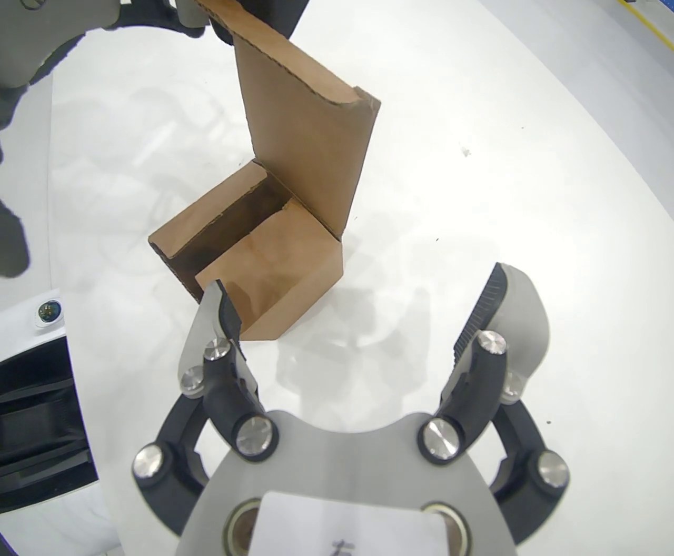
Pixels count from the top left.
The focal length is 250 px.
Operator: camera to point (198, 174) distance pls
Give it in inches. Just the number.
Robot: 9.6
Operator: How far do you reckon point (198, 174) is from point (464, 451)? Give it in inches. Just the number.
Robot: 11.4
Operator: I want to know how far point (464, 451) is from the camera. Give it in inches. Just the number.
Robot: 2.1
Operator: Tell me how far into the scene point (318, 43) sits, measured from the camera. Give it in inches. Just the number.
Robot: 12.0
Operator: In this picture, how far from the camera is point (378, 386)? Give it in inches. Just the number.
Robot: 7.7
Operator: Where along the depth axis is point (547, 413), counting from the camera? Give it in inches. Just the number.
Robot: 7.6
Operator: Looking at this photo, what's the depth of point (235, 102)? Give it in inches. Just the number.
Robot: 10.7
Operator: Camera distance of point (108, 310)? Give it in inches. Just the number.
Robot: 8.0
